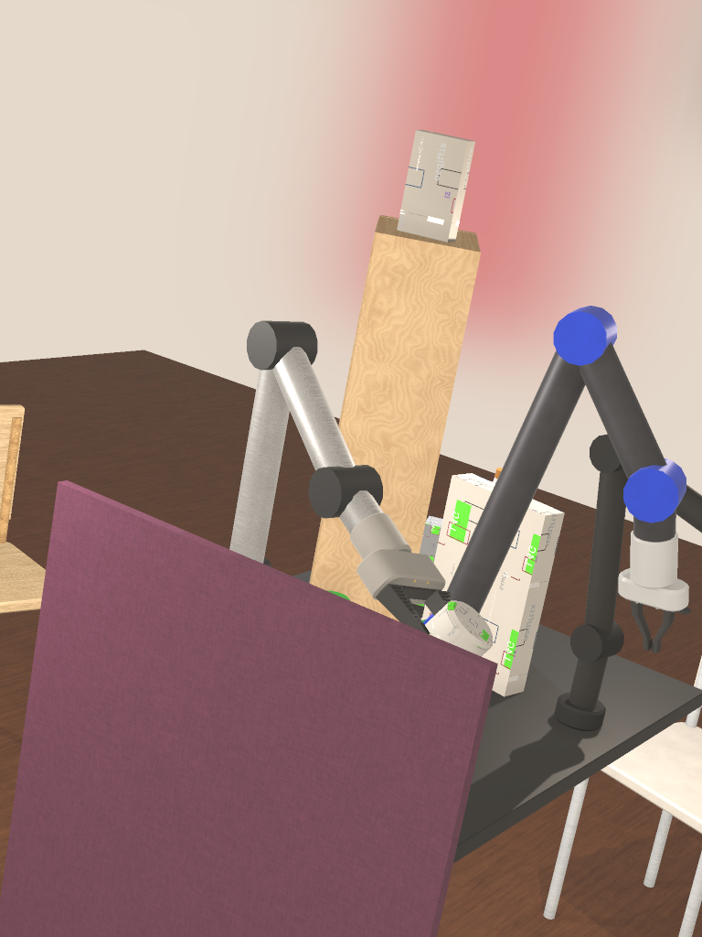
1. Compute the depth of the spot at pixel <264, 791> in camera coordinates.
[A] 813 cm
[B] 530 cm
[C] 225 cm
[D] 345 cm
[C] 225 cm
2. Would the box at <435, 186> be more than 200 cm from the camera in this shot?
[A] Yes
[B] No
[A] Yes
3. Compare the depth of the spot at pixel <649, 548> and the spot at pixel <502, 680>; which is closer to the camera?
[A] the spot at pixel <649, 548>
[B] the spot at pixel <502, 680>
[A] the spot at pixel <649, 548>
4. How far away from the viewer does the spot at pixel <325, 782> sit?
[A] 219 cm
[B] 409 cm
[A] 219 cm
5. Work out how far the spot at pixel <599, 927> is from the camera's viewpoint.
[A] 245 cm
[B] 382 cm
[B] 382 cm
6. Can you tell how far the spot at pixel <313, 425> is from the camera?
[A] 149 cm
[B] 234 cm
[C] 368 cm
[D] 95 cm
[B] 234 cm
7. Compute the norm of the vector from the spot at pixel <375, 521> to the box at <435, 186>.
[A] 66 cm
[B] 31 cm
[A] 66 cm
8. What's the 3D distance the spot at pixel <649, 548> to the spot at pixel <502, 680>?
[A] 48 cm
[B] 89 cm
[A] 48 cm
